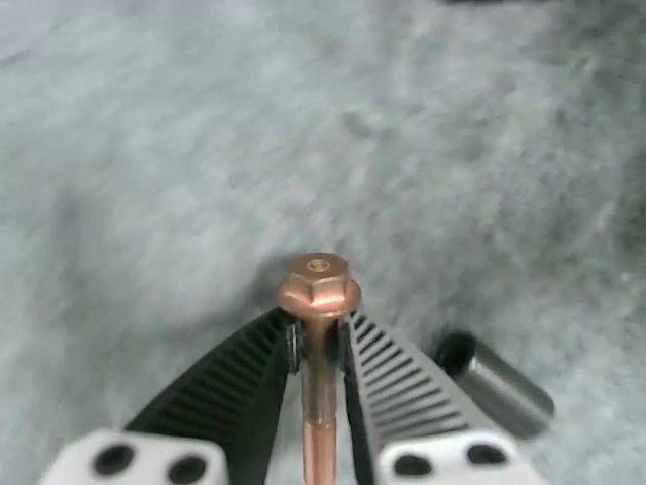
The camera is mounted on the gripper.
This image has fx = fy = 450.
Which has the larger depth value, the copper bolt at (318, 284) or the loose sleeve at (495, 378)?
the loose sleeve
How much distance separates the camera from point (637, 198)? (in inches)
4 in
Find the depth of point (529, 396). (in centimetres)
13 cm
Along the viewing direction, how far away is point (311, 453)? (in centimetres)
14 cm
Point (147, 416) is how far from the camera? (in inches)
3 in
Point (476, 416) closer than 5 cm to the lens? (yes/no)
no
